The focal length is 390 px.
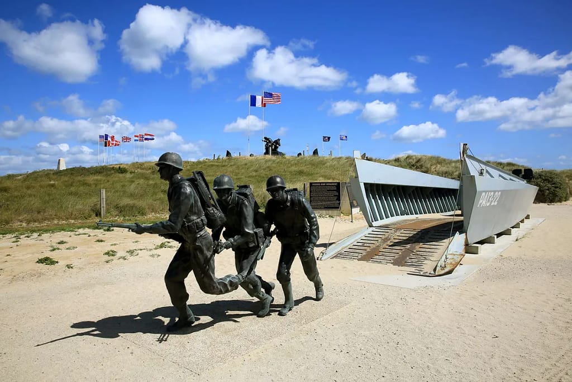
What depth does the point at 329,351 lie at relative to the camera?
428 centimetres

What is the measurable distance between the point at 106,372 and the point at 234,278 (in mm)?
1659

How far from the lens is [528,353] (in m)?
4.19

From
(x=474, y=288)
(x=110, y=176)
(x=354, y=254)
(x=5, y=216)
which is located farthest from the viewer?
(x=110, y=176)

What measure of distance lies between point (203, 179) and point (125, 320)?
7.61 feet

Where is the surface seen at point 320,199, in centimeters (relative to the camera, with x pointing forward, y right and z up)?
(1873, 167, -40)

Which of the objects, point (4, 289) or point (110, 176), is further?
point (110, 176)

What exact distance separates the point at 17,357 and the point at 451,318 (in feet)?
17.2

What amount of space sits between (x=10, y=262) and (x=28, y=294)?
3282 mm

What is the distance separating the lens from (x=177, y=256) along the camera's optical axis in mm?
4691

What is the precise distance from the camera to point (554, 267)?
8.52m

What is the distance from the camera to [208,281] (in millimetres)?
4520

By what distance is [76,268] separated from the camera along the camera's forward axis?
349 inches

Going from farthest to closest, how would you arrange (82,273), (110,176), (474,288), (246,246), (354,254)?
(110,176) > (354,254) > (82,273) > (474,288) > (246,246)

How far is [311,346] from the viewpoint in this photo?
14.5 feet

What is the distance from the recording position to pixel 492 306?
5.82m

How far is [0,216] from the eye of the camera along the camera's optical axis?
59.2 ft

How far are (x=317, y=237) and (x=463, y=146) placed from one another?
750 cm

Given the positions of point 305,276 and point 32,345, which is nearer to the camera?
point 32,345

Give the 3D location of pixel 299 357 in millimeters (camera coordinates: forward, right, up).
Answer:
(4141, 144, -1751)

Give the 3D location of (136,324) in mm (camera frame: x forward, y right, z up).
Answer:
(5164, -1974, -1757)

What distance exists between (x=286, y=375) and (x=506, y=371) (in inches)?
83.6
